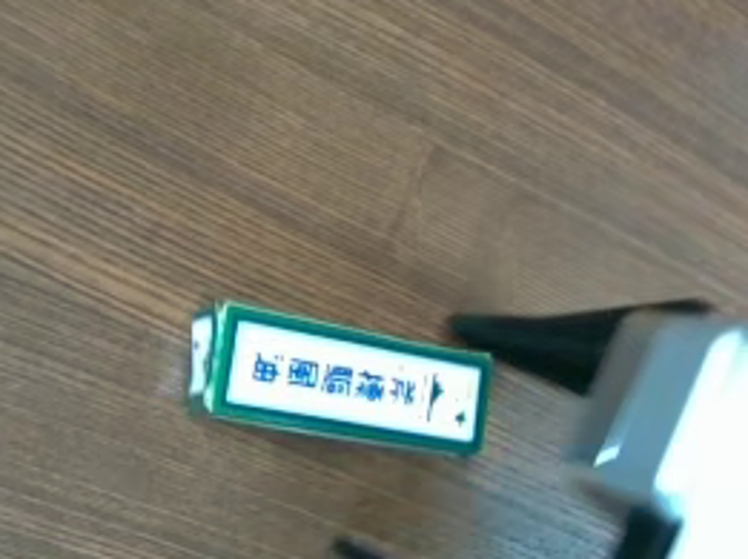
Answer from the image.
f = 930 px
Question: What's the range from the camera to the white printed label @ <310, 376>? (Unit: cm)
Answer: 27.5 cm

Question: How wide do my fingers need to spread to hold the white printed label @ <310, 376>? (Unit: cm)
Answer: 2.3 cm

